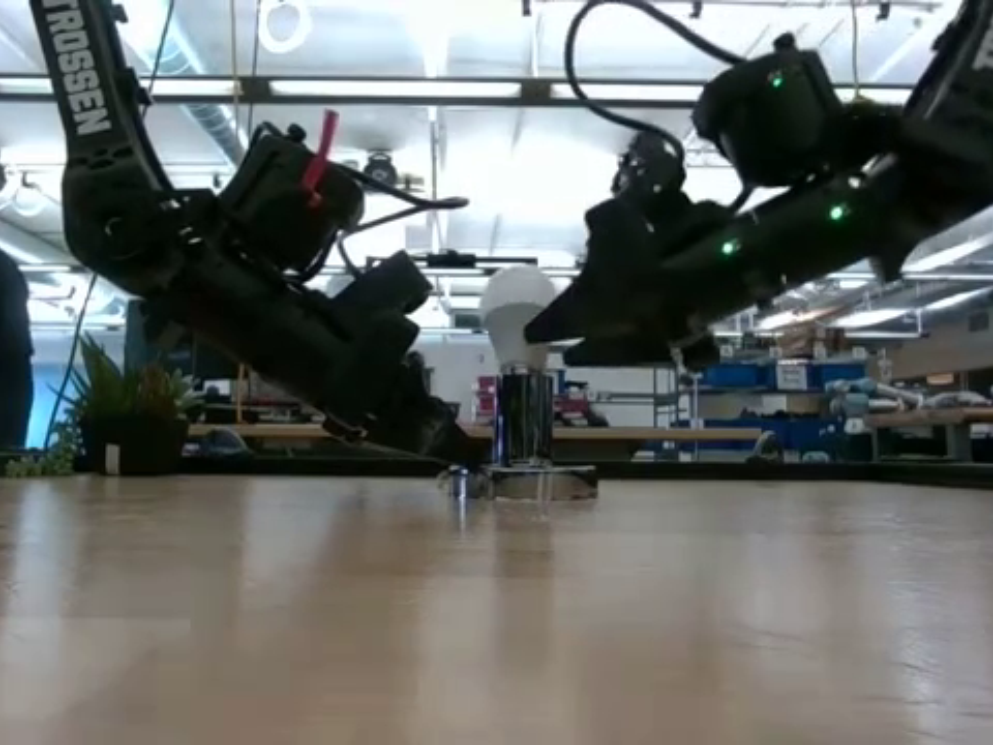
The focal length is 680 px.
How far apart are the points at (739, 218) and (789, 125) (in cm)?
5.6
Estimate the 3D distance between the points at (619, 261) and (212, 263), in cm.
23.2
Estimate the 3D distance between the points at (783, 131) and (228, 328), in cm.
33.8
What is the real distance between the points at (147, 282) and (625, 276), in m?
0.28
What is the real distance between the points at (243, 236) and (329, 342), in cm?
8.6
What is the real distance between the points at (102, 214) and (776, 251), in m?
0.38
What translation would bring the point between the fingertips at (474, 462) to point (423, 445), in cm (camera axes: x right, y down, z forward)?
-3.2, -1.2, -1.9
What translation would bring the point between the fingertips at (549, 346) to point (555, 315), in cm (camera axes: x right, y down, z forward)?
-0.3, -1.8, -4.7
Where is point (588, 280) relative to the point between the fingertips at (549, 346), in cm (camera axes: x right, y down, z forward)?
1.6, -3.9, -6.2
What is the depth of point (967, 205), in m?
0.37
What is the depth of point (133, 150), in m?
0.40
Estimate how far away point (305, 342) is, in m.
0.39
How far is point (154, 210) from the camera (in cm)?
38.0
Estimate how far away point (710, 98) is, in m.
0.41
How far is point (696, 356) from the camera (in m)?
0.48
